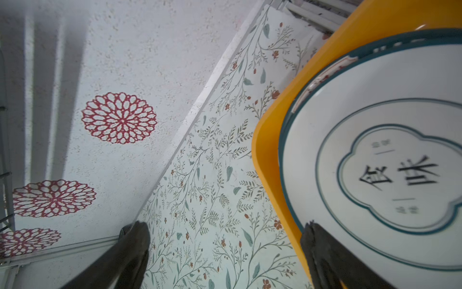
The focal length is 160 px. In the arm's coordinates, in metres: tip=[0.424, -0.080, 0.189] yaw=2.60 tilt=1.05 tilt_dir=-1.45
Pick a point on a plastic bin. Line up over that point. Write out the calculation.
Plastic bin: pixel (267, 130)
Spot straight below the gripper: (303, 213)
Error right in the image ≈ -0.034 m
Error up in the image ≈ 0.094 m
Image right, in the arm's axes = (cos(yaw), sin(yaw)) = (cos(2.60), sin(2.60)) = (-0.857, 0.516)
Image up, in the arm's axes = (-sin(yaw), cos(yaw)) = (-0.516, -0.857)
Move = error right * image right + error up * image up = -0.034 * (-0.857, 0.516) + 0.094 * (-0.516, -0.857) = (-0.019, -0.098) m
Goal = tip + move = (0.424, -0.080) + (-0.019, -0.098) = (0.405, -0.178) m
Length of the move = sqrt((-0.019)^2 + (-0.098)^2) = 0.100 m
Lined up before the move (within 0.02 m)? 0.100 >= 0.02, so no
